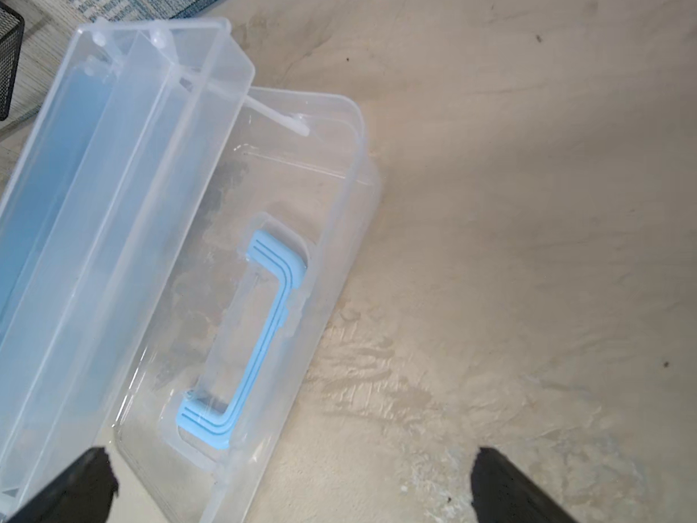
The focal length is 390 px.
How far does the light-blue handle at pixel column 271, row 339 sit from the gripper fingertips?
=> 5.8 in
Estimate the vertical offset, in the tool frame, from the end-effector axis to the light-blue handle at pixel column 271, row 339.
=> down: 2.5 in
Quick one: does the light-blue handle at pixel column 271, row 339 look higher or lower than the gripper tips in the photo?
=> higher
